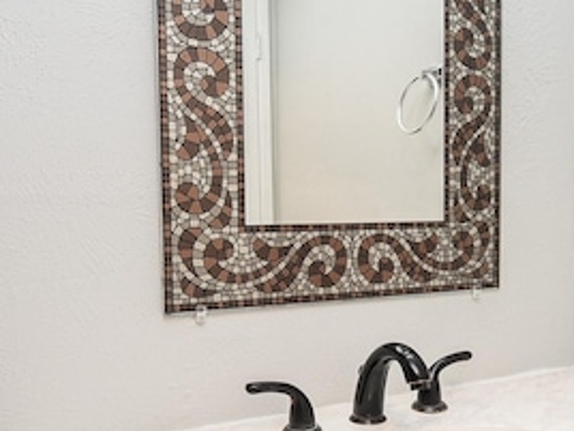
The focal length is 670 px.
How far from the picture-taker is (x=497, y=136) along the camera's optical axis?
1.21m

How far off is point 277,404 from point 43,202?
0.46 metres

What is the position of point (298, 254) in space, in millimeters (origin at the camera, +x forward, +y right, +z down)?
(1062, 20, 62)

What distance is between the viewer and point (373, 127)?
1.12 m

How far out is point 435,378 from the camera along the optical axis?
1049 mm

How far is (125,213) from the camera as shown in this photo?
0.97 meters

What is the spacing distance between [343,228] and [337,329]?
17 centimetres

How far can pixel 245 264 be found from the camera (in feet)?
3.37

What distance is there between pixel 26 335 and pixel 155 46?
1.45ft

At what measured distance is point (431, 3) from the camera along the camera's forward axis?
1164 mm

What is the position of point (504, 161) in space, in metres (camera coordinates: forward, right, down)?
(1.22, 0.40, -0.10)

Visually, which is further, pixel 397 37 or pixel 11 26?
pixel 397 37

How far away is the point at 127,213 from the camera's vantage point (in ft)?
3.19

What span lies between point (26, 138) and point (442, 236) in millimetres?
681

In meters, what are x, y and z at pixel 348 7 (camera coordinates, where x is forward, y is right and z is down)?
(1.10, 0.10, -0.33)

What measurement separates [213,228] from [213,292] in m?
0.10

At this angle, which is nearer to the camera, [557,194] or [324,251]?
[324,251]

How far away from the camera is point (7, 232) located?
92 cm

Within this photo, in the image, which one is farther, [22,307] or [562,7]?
[562,7]

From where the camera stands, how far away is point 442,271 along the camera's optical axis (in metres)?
1.17

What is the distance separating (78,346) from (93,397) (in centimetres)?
8
